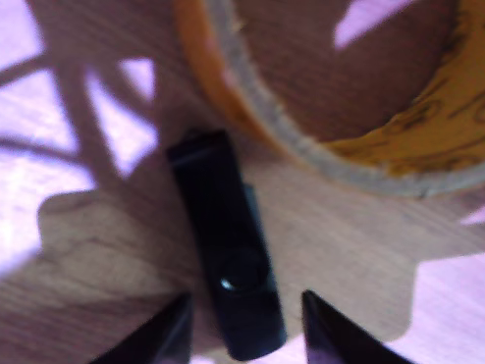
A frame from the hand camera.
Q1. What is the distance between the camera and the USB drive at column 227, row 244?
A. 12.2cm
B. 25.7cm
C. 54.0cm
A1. A

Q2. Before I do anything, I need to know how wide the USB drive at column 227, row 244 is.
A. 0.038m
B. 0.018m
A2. B

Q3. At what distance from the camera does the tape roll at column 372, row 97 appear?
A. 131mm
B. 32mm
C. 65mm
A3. A

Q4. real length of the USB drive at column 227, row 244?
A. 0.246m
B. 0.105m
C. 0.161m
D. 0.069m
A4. D

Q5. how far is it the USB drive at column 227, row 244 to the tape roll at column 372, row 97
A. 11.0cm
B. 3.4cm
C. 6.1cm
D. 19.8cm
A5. C

